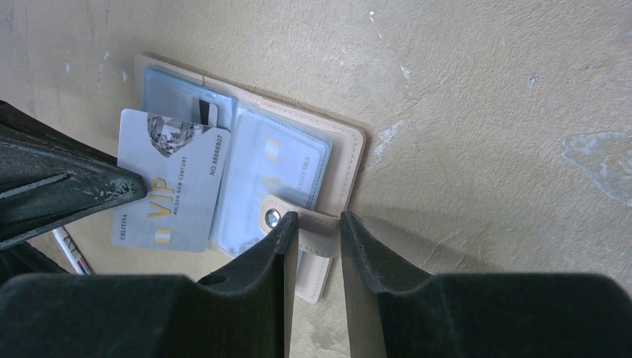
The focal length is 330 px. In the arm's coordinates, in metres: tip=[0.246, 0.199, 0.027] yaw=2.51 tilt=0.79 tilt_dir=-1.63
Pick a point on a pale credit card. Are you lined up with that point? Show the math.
Pale credit card: pixel (172, 151)
Spot straight below the gripper: (325, 212)
Gap right in the picture ≈ -0.085 m
Gap up in the picture ≈ 0.026 m
Picture right, in the arm's axes = (cos(yaw), sin(yaw)) = (cos(2.51), sin(2.51)) = (-0.807, 0.590)
Picture up, in the arm's axes = (-sin(yaw), cos(yaw)) = (-0.590, -0.807)
Move = gap right × picture right + gap up × picture up = -0.085 × (-0.807, 0.590) + 0.026 × (-0.590, -0.807) = (0.053, -0.071) m
Target = tip + move = (0.246, 0.199) + (0.053, -0.071) = (0.299, 0.128) m
Length of the move = √(0.053² + (-0.071)²) = 0.089 m
Lined up (within 0.02 m)? 0.089 ≥ 0.02, so no
